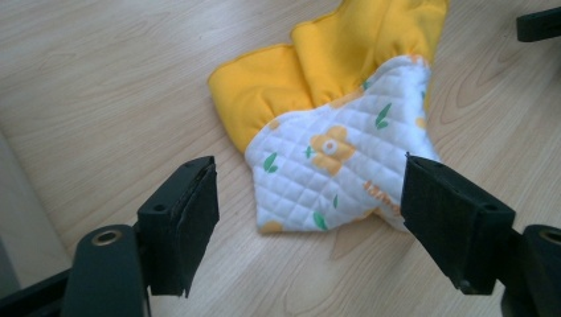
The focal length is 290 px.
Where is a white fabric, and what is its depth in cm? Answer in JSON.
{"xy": [318, 193], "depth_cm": 17.8}
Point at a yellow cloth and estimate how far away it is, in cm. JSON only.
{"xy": [285, 78], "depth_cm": 21.7}
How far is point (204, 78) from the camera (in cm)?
25.3
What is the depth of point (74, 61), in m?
0.256
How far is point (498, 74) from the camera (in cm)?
27.7
